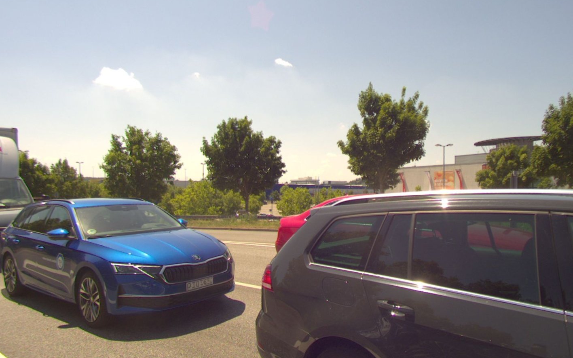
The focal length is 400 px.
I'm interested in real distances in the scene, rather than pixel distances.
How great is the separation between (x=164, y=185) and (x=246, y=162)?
1211 centimetres

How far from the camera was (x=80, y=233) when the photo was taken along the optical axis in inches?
200

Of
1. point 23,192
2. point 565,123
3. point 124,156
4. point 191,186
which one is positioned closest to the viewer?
point 23,192

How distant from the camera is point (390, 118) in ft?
79.0

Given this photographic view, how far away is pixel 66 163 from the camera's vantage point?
58219mm

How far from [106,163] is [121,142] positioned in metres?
2.41

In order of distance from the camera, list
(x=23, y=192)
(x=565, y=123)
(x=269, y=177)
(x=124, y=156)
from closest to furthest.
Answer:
1. (x=23, y=192)
2. (x=565, y=123)
3. (x=269, y=177)
4. (x=124, y=156)

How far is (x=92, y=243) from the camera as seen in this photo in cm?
491

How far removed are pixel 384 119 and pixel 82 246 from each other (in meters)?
20.3

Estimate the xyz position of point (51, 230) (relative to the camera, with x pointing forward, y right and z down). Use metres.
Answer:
(5.13, -2.85, 0.61)

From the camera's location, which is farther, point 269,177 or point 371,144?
point 269,177

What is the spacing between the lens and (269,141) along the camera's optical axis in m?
36.3

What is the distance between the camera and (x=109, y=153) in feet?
131

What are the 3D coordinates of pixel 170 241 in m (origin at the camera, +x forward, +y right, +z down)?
(5.07, -1.42, 0.74)

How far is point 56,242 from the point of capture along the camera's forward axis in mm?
5159

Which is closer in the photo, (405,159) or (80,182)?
(405,159)

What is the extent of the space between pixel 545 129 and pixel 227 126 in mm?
23858

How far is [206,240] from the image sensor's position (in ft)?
17.5

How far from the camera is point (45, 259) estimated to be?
17.5 ft

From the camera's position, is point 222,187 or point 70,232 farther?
point 222,187

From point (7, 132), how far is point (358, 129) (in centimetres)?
1804

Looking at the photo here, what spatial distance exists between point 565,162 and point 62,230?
26648 mm

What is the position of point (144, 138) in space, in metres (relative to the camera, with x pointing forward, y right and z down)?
(40.40, -13.64, -3.80)
